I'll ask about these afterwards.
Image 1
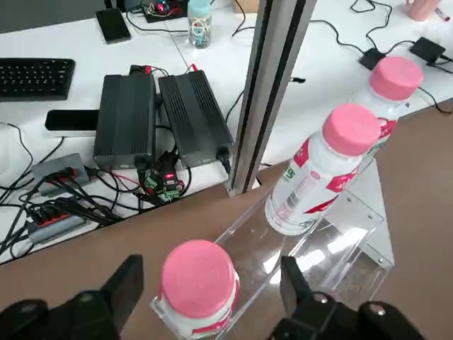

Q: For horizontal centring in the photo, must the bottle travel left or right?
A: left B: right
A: A: left
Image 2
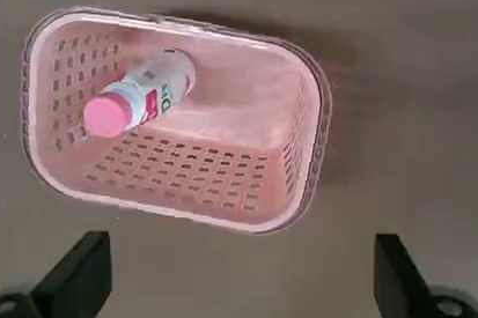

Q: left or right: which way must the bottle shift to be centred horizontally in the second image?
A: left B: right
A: B: right
